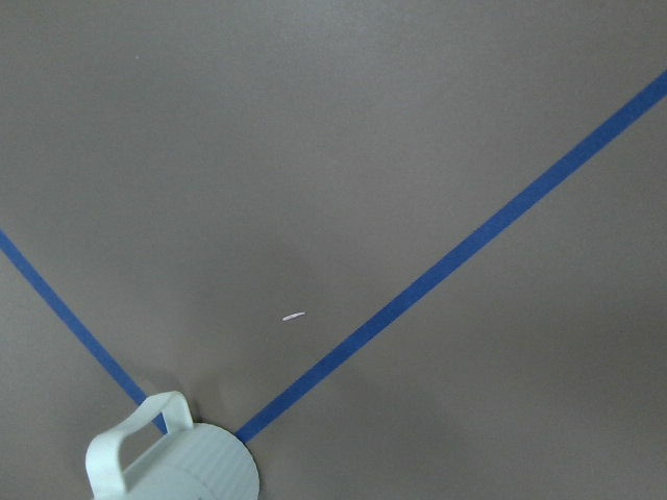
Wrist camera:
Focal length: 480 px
[request] The point at (493, 184) closer than 30 inches to the lens? Return a boolean.
[reply] true
[request] Of the point at (115, 123) and the point at (509, 22), which sits deeper in the scene?
[reply] Probably the point at (115, 123).
[request] depth from camera for the point at (263, 61)
(Unit: inches)
[reply] It's about 11.2 inches away.
[request] In this picture, how far from the camera is the point at (283, 471)? (Unit: inches)
[reply] About 12.3 inches.
[request] What distance is there between the point at (283, 471) and the point at (493, 184)? (Unit: inches)
[reply] Straight line: 8.7 inches.
[request] How far from the camera would you say the point at (423, 74) is? (Unit: inches)
[reply] Somewhere near 10.5 inches.
[request] In this image, is the point at (379, 441) over 7.2 inches away from the camera? Return a boolean.
[reply] true
[request] How far is it from the point at (379, 441) over to the point at (423, 74)? (Unit: inches)
[reply] The distance is about 8.6 inches.
